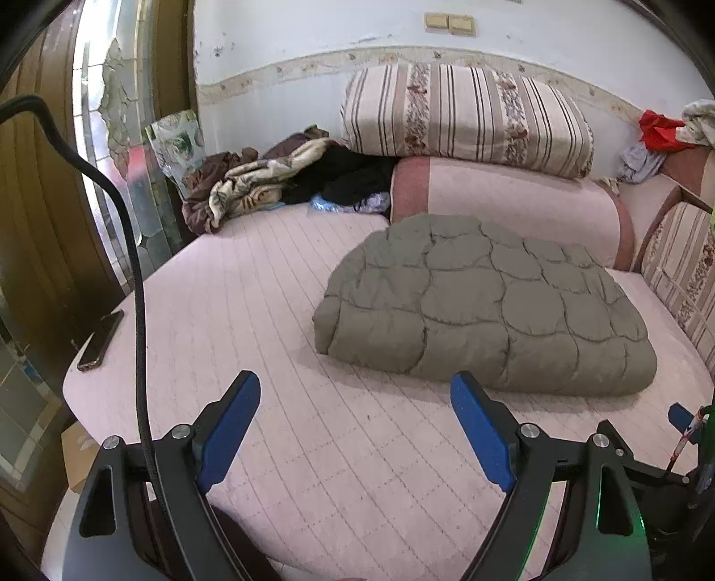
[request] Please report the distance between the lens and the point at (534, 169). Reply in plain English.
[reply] From the lens, the point at (534, 169) is about 61.4 centimeters away.
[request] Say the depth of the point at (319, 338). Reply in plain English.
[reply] The distance from the camera to the point at (319, 338) is 32.5 centimeters.
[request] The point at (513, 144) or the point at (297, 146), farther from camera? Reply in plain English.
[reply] Of the two, the point at (513, 144) and the point at (297, 146), the farther is the point at (297, 146).
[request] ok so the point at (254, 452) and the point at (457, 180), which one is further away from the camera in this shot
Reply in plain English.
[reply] Comparing the point at (254, 452) with the point at (457, 180), the object at greater depth is the point at (457, 180).
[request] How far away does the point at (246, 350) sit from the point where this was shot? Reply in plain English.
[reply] The camera is separated from the point at (246, 350) by 36.6 centimeters.
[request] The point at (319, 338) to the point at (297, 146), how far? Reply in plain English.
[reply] The point at (319, 338) and the point at (297, 146) are 74.5 centimeters apart.
